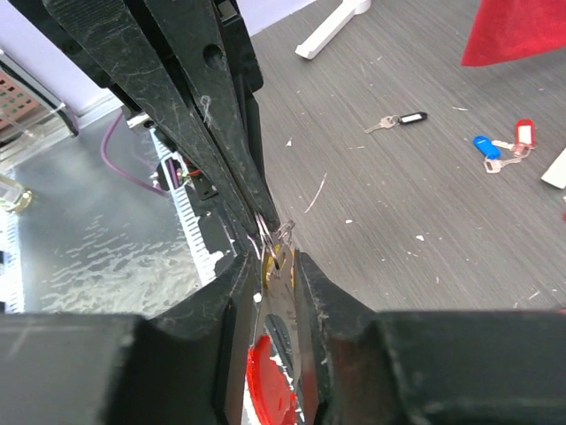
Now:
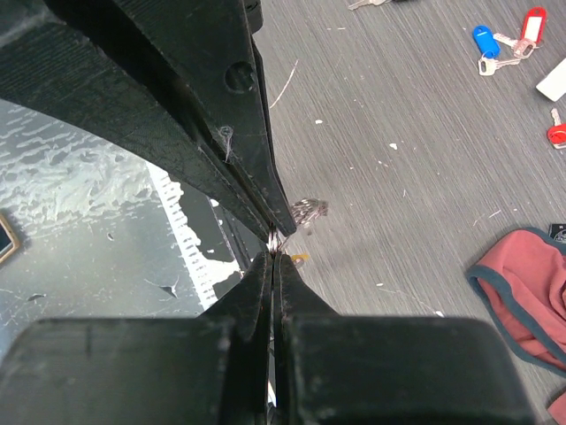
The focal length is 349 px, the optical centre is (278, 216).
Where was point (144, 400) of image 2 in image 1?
on the gripper
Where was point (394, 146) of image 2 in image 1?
[421, 238]
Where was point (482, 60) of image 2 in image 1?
[487, 161]
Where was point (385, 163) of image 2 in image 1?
[414, 253]
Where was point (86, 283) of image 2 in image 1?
hidden
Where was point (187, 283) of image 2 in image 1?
hidden
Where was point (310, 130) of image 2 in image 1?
[342, 229]
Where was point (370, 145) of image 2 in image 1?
[398, 238]
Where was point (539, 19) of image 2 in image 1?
[528, 127]
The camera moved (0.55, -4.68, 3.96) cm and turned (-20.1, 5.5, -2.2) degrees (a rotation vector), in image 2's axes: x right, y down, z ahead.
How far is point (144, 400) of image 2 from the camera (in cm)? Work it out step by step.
Match in image 1: it moves with the camera, so can't triangulate
Depth ~ 3.0 cm
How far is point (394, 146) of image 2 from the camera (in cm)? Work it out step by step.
Match in image 1: (421, 238)
Lens distortion: small
Corrected for the turn = (421, 238) rotated by (20.1, -5.5, 2.2) degrees = (389, 119)
Disparity in y = 119 - 146 = -27 px
Pixels from centre = 119 - 216 = -97 px
Depth = (focal length * move down - pixels from centre * move ahead) / disparity = (349 * (-4.68) - (-97) * 3.96) / (-27) = (-1633.32 - (-384.12)) / (-27) = -1249.2 / (-27) = 46.3 cm
